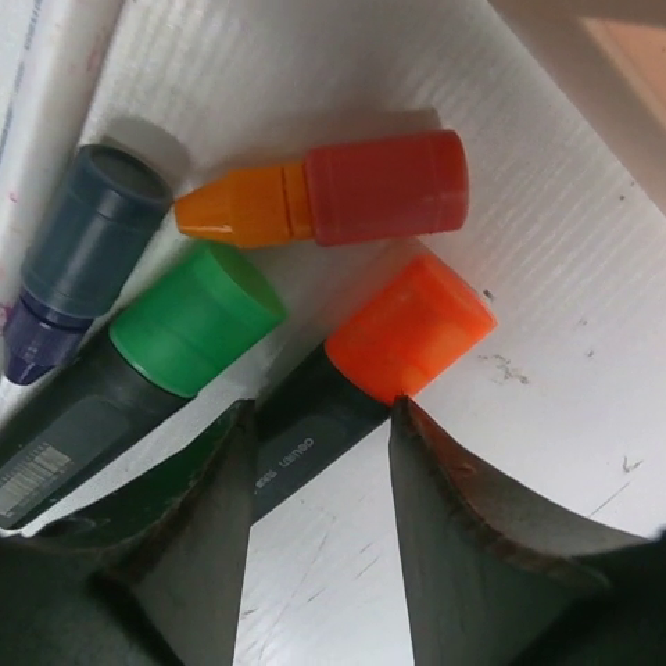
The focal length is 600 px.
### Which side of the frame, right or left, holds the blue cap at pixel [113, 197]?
left

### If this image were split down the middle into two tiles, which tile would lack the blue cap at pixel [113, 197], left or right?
right

